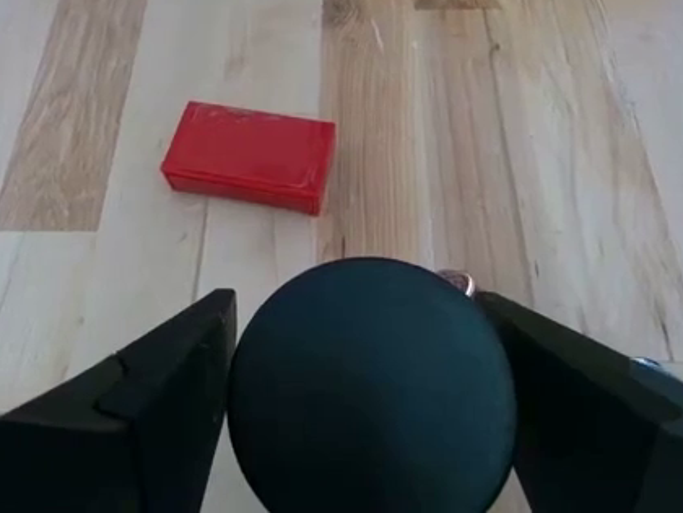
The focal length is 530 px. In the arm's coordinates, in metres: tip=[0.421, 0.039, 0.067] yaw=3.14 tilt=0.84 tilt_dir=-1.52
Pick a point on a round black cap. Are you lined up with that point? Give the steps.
Round black cap: at (371, 381)
Going straight down, the gripper lands at: (356, 311)
Gap right in the picture ≈ 0.001 m
Gap up in the picture ≈ -0.018 m
Picture right, in the arm's axes = (cos(yaw), sin(yaw)) = (cos(3.14), sin(3.14)) = (-1.000, 0.002)
Picture up, in the arm's axes = (-sin(yaw), cos(yaw)) = (-0.002, -1.000)
Move = gap right × picture right + gap up × picture up = 0.001 × (-1.000, 0.002) + (-0.018) × (-0.002, -1.000) = (-0.001, 0.018) m
New position = tip + move = (0.421, 0.039) + (-0.001, 0.018) = (0.420, 0.057) m
Length of the move = √((-0.001)² + 0.018²) = 0.018 m
Lined up (within 0.02 m)? 0.018 < 0.02, so yes
